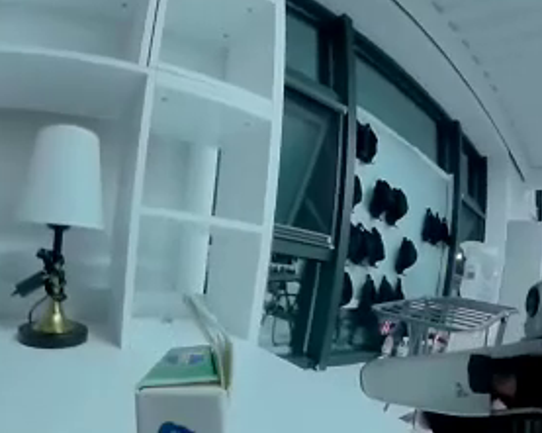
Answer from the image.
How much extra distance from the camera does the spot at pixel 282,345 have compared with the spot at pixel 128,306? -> 4.0 feet
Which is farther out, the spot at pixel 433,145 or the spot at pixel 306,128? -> The spot at pixel 433,145
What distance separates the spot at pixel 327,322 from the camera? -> 5.3 feet
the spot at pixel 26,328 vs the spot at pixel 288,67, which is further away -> The spot at pixel 288,67
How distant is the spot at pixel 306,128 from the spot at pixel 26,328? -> 5.5 feet
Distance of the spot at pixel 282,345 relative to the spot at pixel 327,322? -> 1.0 feet
